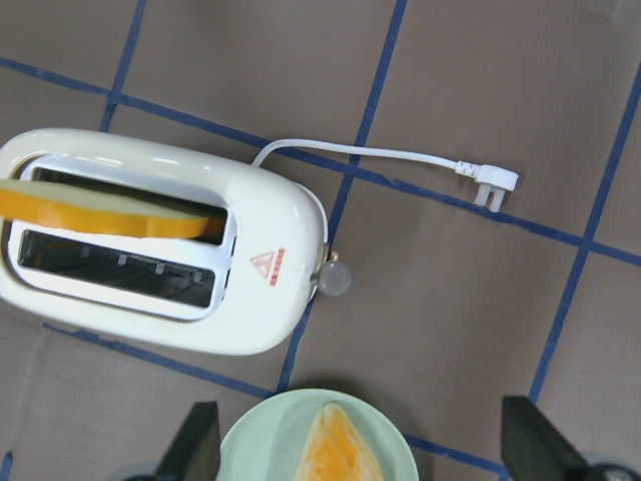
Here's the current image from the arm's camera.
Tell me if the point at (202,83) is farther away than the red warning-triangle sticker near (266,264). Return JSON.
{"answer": true}
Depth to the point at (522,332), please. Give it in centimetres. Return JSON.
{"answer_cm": 45.1}
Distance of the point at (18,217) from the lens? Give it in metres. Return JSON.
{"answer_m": 0.227}
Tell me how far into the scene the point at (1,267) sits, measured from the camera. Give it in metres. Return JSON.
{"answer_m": 0.301}
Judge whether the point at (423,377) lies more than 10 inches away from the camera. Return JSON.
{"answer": true}
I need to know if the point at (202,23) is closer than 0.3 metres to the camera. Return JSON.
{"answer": false}
